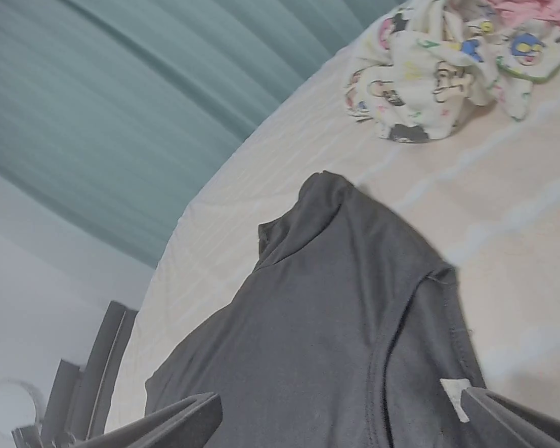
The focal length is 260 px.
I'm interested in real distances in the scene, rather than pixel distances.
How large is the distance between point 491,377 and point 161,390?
513 millimetres

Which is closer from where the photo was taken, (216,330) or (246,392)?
(246,392)

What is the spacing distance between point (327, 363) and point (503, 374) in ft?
0.41

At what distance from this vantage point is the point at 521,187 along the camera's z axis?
133 mm

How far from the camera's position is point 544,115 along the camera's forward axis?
0.462 feet

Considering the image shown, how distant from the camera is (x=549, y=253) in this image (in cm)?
9.8

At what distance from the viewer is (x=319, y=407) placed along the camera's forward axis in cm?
16.0

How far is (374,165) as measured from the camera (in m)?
0.28

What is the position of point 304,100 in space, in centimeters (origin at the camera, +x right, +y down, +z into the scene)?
(6.5, -37.8, 78.3)

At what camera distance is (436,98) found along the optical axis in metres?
0.20

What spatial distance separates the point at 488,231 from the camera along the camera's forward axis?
5.40 inches

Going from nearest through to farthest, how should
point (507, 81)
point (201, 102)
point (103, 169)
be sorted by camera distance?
point (507, 81), point (201, 102), point (103, 169)

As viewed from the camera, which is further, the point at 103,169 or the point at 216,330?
the point at 103,169

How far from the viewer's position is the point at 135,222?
85.17 inches

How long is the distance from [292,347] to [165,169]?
184.5cm

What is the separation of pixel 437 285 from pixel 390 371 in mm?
64

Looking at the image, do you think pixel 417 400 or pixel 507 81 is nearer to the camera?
pixel 417 400

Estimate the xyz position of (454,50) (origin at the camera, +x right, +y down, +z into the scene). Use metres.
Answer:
(0.133, -0.149, 0.168)

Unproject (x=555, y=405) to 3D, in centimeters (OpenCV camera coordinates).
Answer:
(12.2, 7.9, 5.8)

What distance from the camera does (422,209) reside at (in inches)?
7.62

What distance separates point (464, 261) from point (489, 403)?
10.8 cm

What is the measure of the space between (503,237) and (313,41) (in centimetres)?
141.6

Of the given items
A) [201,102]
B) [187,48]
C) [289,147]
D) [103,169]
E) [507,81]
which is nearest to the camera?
[507,81]
